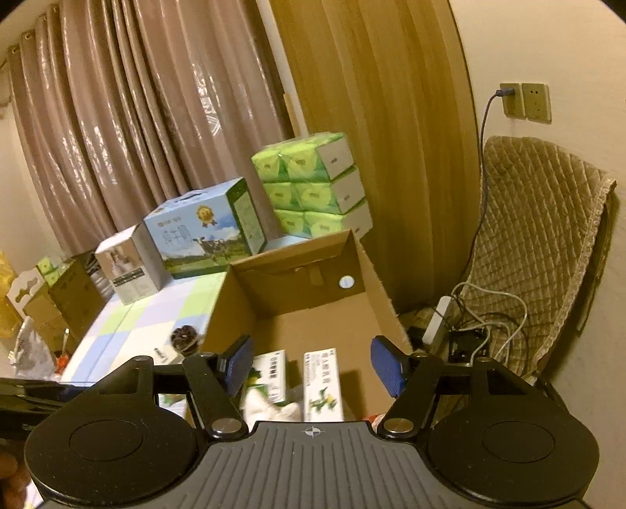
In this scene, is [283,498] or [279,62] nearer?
[283,498]

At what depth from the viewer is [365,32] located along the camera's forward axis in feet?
1.796

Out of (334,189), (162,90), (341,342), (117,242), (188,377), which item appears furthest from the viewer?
(162,90)

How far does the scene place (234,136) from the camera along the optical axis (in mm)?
1370

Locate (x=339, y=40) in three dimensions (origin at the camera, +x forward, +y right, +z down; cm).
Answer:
(55.7, 6.4, -57.0)

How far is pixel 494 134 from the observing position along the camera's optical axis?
62.8cm

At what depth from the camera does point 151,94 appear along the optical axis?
1.170m

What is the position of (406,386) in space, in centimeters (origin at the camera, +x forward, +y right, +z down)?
(7.2, 2.5, 3.1)

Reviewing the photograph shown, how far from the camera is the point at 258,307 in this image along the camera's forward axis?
513 millimetres

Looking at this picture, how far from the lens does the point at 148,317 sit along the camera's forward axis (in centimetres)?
64.4

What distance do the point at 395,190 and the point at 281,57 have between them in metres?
0.880

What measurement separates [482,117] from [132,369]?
3.003ft

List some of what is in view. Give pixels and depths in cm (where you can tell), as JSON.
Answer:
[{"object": "power strip", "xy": [438, 321], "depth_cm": 71.0}, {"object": "box", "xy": [368, 274]}, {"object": "cartons", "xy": [321, 384], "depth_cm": 30.8}]

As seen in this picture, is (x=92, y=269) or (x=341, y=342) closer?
(x=341, y=342)

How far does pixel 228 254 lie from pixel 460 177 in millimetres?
701

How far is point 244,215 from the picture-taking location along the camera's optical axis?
2.270 feet

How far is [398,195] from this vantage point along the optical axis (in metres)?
0.780

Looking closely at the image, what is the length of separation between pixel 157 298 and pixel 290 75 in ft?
2.218
